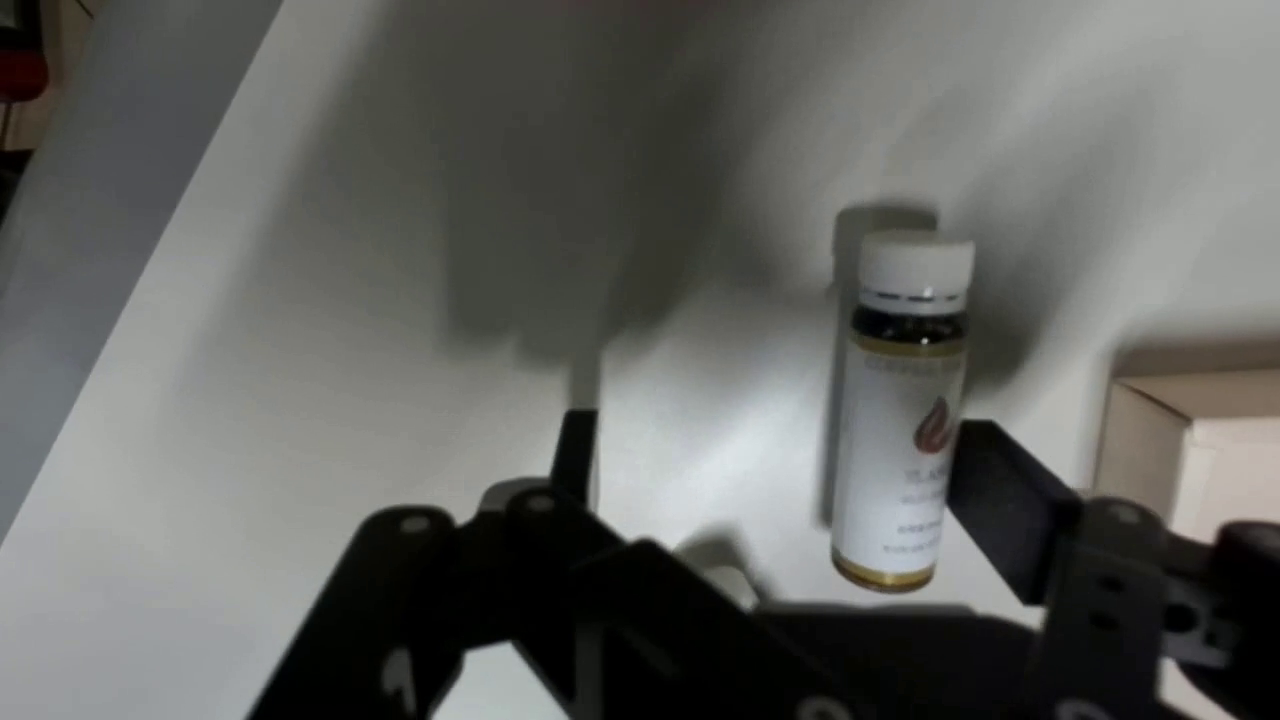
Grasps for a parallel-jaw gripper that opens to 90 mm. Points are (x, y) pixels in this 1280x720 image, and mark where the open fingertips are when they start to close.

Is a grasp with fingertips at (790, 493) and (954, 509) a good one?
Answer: Yes

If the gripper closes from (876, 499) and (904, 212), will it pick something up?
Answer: No

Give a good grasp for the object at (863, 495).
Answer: [[789, 410], [978, 407]]

